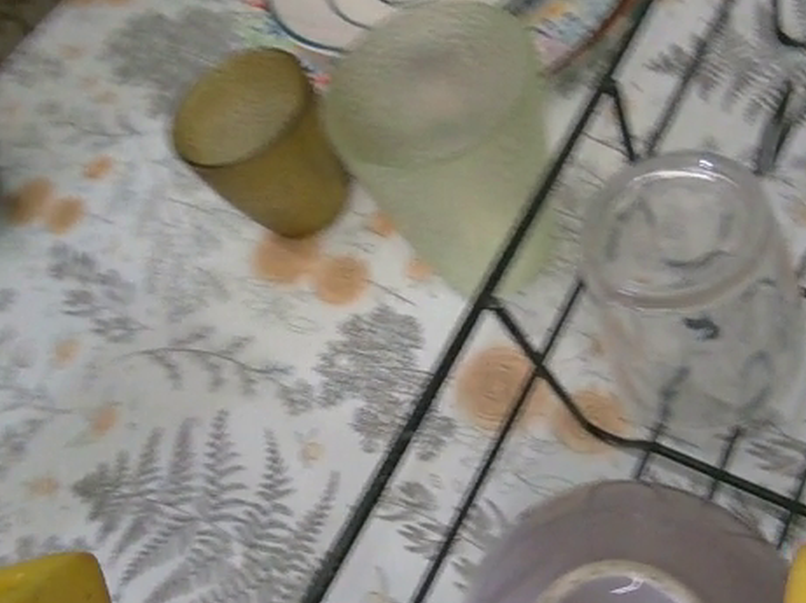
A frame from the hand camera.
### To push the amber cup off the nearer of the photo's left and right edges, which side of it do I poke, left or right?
right

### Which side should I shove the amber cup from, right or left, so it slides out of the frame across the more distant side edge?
left

